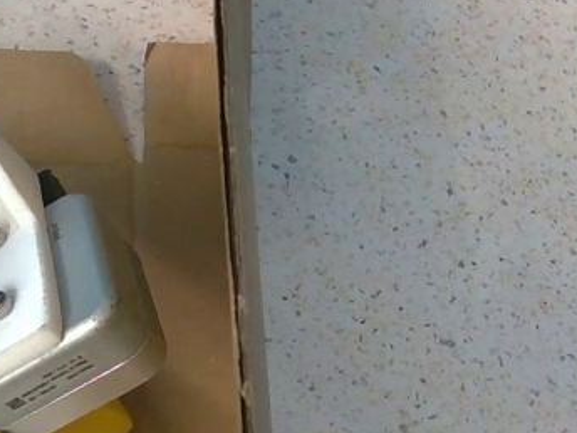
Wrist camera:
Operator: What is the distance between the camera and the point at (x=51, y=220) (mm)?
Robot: roughly 139 millimetres
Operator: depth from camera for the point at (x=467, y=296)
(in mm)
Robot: roughly 304 millimetres
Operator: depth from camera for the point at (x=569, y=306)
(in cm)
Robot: roughly 31.5 centimetres
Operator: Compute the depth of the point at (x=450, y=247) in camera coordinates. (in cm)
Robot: roughly 31.1 centimetres
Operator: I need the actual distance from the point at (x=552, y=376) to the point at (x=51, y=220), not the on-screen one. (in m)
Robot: roughly 0.245 metres
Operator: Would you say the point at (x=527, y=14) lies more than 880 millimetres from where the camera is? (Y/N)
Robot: N
